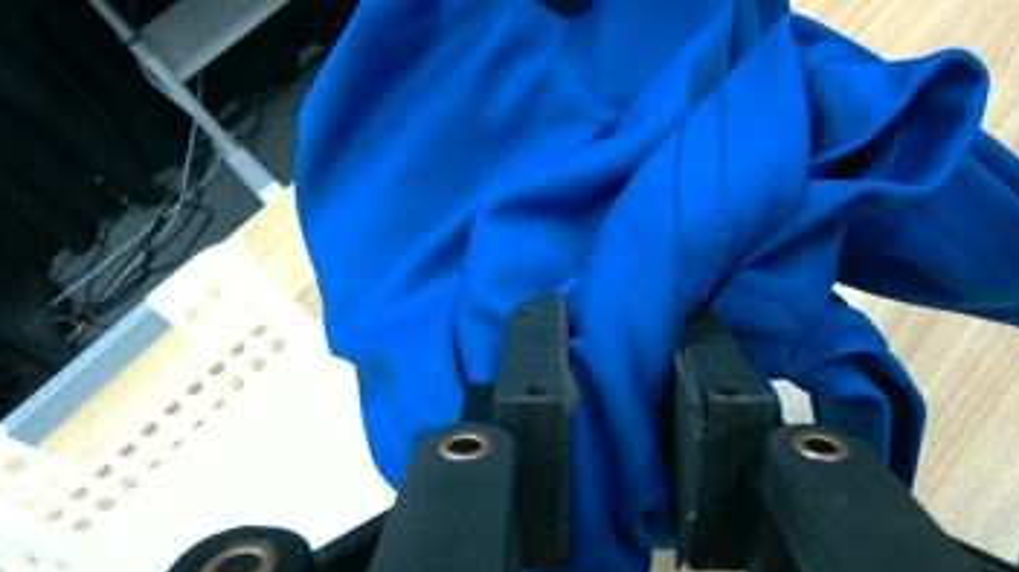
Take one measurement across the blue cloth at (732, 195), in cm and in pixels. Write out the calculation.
Actual span ≈ 11.0 cm
Edge pixels: (359, 369), (986, 78)
Span in the image = sqrt((986 - 359)^2 + (369 - 78)^2) = 691 px
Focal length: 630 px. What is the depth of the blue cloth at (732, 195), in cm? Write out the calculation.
Depth = focal length * actual span / span in the image = 630 * 11.0 / 691 = 10.0 cm
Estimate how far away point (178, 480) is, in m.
0.320
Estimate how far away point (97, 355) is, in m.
0.279
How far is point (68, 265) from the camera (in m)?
1.847
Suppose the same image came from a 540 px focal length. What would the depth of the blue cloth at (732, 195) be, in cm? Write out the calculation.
Depth = focal length * actual span / span in the image = 540 * 11.0 / 691 = 8.6 cm
